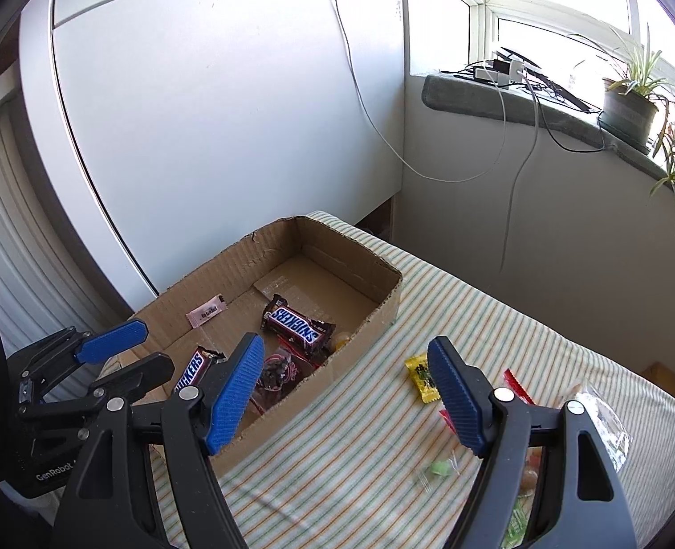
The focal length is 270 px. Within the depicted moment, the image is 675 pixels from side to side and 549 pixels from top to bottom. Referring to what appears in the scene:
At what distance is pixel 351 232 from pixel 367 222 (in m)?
0.439

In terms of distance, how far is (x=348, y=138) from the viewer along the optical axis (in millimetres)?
467

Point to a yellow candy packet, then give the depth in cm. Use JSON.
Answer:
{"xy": [420, 378], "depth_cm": 22.7}

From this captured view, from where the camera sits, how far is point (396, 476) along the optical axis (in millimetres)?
176

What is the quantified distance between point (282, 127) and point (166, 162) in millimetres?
177

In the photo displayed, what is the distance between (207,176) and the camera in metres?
0.305

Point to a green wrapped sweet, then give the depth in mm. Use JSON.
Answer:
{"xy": [440, 469], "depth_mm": 168}

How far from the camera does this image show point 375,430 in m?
0.206

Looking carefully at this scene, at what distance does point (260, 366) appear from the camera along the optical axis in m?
0.110

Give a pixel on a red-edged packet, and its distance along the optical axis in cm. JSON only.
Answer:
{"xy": [516, 383], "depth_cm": 19.9}

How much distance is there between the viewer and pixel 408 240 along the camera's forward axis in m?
0.794

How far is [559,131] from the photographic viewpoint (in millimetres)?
333

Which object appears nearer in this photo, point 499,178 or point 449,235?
point 499,178

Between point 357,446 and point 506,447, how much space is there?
18.2cm

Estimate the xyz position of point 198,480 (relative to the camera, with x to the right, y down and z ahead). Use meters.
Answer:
(-0.031, 0.046, 0.043)

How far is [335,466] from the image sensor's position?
18.6cm

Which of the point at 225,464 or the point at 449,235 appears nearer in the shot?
the point at 225,464

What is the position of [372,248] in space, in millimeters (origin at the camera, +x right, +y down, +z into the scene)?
(45, -34, 360)

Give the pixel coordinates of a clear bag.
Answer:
[609,427]

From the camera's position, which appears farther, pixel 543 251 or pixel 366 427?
pixel 543 251

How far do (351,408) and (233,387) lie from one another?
0.550 ft
